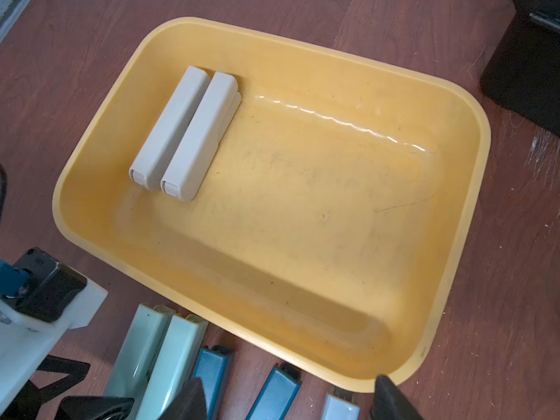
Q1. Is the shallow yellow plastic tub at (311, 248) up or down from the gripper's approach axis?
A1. Down.

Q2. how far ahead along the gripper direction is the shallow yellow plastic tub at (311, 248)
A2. Roughly 18.9 cm.

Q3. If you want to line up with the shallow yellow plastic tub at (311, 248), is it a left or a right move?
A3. Right.

